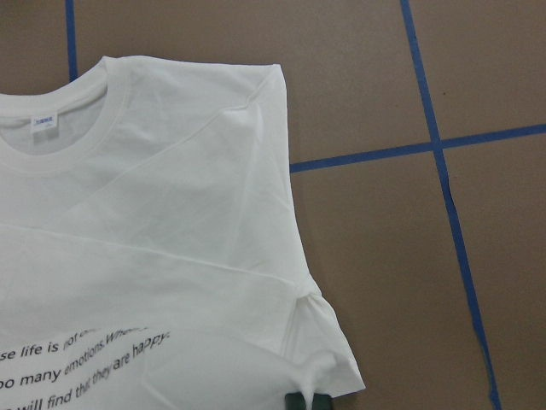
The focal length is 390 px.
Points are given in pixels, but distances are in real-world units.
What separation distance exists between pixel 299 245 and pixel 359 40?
0.810 ft

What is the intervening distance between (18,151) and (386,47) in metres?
0.439

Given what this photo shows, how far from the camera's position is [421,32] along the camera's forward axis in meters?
0.454

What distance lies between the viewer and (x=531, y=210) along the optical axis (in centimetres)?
41.3

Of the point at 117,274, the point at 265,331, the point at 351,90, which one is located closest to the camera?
the point at 265,331

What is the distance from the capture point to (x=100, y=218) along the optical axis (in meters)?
0.430

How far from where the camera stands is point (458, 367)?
1.270ft

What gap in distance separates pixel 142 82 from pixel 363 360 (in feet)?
1.278

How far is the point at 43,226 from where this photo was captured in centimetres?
43.1

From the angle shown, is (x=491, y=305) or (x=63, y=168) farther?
(x=63, y=168)

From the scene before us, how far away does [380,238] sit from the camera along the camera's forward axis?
41.4cm

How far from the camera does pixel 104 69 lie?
0.464 meters

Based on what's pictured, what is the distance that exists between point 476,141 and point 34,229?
0.491 m

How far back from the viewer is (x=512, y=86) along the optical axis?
0.438m

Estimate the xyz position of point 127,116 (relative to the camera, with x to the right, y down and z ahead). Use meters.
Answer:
(-0.168, -0.100, 0.452)

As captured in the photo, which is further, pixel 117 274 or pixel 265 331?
pixel 117 274

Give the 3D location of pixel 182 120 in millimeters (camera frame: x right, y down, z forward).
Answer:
(-104, -95, 448)

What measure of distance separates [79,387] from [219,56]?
0.361 metres

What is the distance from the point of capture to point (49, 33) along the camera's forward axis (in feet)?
1.564

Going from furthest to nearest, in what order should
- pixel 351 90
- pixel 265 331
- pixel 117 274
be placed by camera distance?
pixel 351 90, pixel 117 274, pixel 265 331

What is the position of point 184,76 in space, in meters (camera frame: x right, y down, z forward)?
(-0.104, -0.148, 0.458)

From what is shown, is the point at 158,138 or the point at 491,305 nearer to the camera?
the point at 491,305

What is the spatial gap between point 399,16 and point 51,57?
415 millimetres
